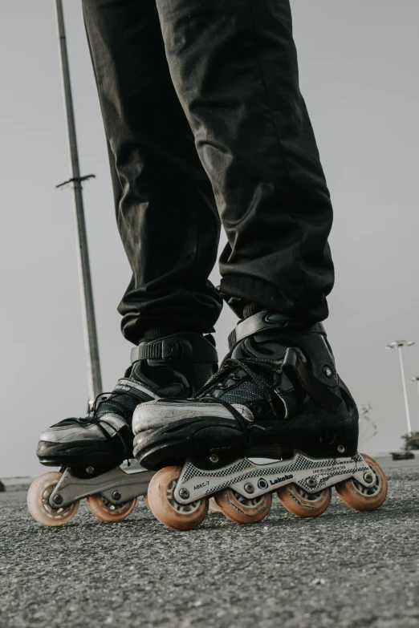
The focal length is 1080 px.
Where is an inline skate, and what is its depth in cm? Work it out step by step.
Location: (258, 433)
Endpoints: (144, 467), (351, 399)
Span in pixels = √((351 − 144)² + (467 − 399)²) = 218 px
Real span ≈ 27.7 cm
Distance from the camera = focal length × real span ÷ span in pixels = 1080 × 27.7 ÷ 218 = 137.2 cm
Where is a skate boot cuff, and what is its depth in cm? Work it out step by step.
Location: (266, 324)
Endpoints: (233, 330), (320, 322)
Span in pixels = √((320 − 233)² + (330 − 322)²) = 87 px
Real span ≈ 11.8 cm
Distance from the camera = focal length × real span ÷ span in pixels = 1080 × 11.8 ÷ 87 = 146.5 cm
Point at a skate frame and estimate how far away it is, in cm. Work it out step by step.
Location: (270, 476)
Endpoints: (176, 484), (369, 468)
Span in pixels = √((369 − 176)² + (484 − 468)²) = 194 px
Real span ≈ 24.1 cm
Distance from the camera = focal length × real span ÷ span in pixels = 1080 × 24.1 ÷ 194 = 134.2 cm
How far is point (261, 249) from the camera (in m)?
1.448
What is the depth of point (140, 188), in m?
1.816
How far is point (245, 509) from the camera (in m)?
1.317
